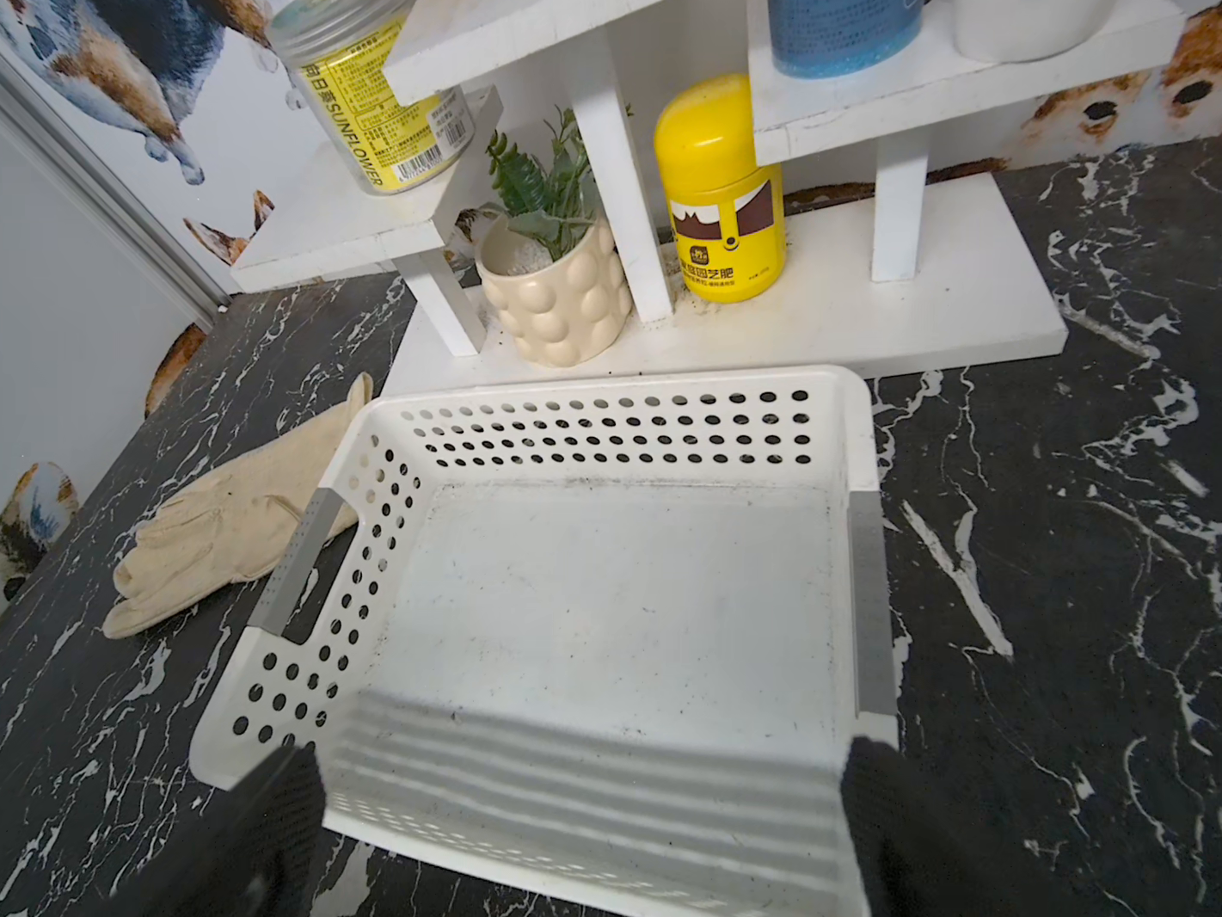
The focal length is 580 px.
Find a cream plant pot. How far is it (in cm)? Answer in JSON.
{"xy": [565, 304], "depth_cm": 38.6}
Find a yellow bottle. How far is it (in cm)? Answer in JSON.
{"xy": [725, 197], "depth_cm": 34.5}
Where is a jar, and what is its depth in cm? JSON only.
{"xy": [335, 29], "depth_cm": 29.3}
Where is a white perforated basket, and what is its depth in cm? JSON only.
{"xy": [565, 688], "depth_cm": 31.0}
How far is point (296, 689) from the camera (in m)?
0.31
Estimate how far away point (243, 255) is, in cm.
37.6
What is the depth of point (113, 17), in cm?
53.3
